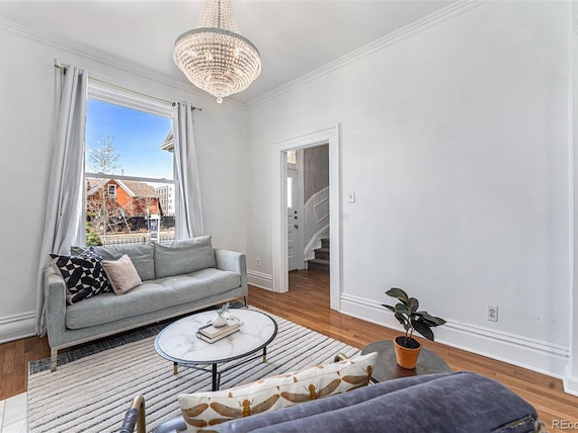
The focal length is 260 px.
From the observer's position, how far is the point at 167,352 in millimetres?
1552

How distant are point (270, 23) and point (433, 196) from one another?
225 centimetres

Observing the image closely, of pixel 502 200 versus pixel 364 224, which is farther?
pixel 364 224

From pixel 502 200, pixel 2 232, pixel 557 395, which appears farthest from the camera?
pixel 2 232

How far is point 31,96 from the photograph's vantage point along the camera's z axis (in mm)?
2634

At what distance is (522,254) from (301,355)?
75.7 inches

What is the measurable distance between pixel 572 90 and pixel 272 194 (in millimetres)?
3116

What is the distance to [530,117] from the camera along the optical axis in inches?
76.6

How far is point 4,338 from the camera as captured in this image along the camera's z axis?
8.05 ft

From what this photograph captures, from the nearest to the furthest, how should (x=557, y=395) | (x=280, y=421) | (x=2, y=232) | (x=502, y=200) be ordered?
(x=280, y=421), (x=557, y=395), (x=502, y=200), (x=2, y=232)

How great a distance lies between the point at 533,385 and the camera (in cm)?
174

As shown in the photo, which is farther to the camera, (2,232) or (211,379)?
(2,232)

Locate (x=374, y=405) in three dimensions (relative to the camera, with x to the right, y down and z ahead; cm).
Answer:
(16, 36, 49)

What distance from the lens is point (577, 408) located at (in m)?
1.54

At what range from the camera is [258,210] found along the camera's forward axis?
422cm

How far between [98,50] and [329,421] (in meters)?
3.95

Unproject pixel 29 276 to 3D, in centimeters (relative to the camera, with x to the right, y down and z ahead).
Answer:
(-255, 59, 261)

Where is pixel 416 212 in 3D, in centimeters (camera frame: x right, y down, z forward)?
(124, -3, 251)

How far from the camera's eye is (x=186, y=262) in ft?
10.6

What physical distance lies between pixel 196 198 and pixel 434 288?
3.11 meters

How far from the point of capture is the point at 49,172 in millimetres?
2716

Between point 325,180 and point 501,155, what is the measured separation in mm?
4095

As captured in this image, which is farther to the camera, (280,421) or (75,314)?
(75,314)
